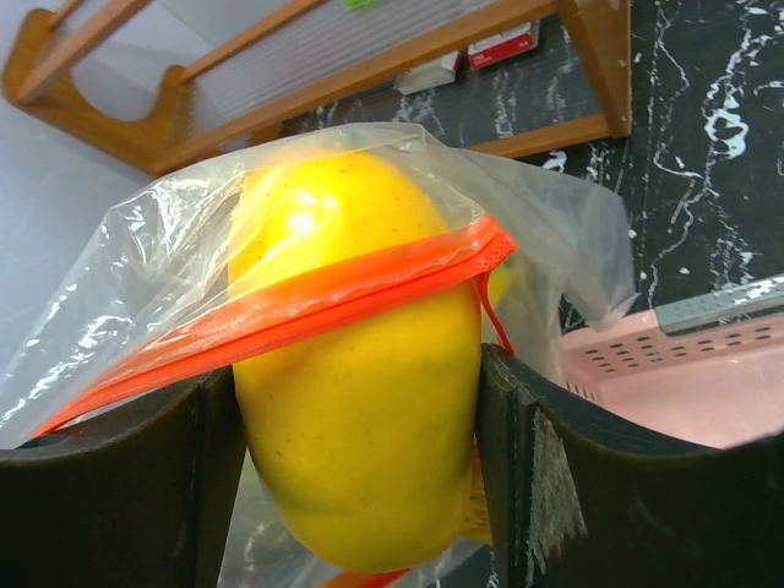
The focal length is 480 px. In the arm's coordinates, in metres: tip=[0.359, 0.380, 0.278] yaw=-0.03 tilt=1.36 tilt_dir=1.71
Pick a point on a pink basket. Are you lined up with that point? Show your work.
Pink basket: at (706, 386)
Going straight down, the gripper lands at: (366, 352)
Offset right in the image ≈ 0.072 m
Offset up in the image ≈ 0.026 m (as if seen from straight overhead; perspective puts the point's pixel below the landing spot)
Image right, in the arm's axes = (cos(yaw), sin(yaw)) = (cos(-0.03), sin(-0.03)) = (1.000, -0.030)
Image up, in the arm's axes = (-sin(yaw), cos(yaw)) = (0.030, 1.000)
Move = offset right × image right + offset up × image up = 0.072 × (1.000, -0.030) + 0.026 × (0.030, 1.000) = (0.073, 0.024) m
Target = tip + move = (0.359, 0.380) + (0.073, 0.024) = (0.432, 0.404) m
Length of the move = √(0.073² + 0.024²) = 0.077 m
Lined up (within 0.02 m)? 0.077 ≥ 0.02, so no
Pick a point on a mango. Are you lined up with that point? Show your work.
Mango: at (358, 410)
Going straight down, the gripper lands at: (366, 352)
Offset right in the image ≈ 0.023 m
Offset up in the image ≈ -0.025 m
Image right, in the arm's axes = (cos(yaw), sin(yaw)) = (cos(-0.03), sin(-0.03)) = (1.000, -0.030)
Image up, in the arm's axes = (-sin(yaw), cos(yaw)) = (0.030, 1.000)
Move = offset right × image right + offset up × image up = 0.023 × (1.000, -0.030) + (-0.025) × (0.030, 1.000) = (0.022, -0.026) m
Target = tip + move = (0.359, 0.380) + (0.022, -0.026) = (0.381, 0.354) m
Length of the move = √(0.022² + (-0.026)²) = 0.034 m
Lined up (within 0.02 m)? 0.034 ≥ 0.02, so no
